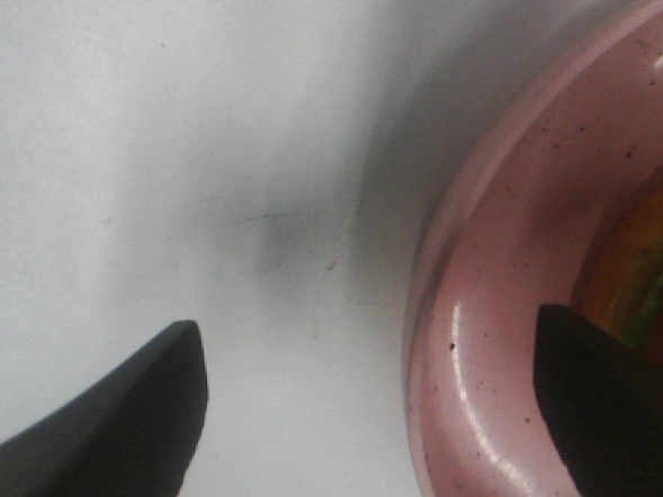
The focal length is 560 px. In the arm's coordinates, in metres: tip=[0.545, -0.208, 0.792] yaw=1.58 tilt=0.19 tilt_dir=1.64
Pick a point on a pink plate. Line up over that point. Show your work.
Pink plate: pixel (624, 115)
Spot straight below the gripper: (336, 284)
Offset right in the image ≈ 0.071 m
Offset up in the image ≈ 0.044 m
Image right, in the arm's axes = (cos(yaw), sin(yaw)) = (cos(1.58), sin(1.58)) = (-0.009, 1.000)
Image up, in the arm's axes = (-sin(yaw), cos(yaw)) = (-1.000, -0.009)
Move = offset right * image right + offset up * image up = 0.071 * (-0.009, 1.000) + 0.044 * (-1.000, -0.009) = (-0.045, 0.071) m
New position = tip + move = (0.545, -0.208) + (-0.045, 0.071) = (0.500, -0.137) m
Length of the move = sqrt((-0.045)^2 + 0.071^2) = 0.084 m
Already lined up (within 0.02 m)? 0.084 >= 0.02, so no
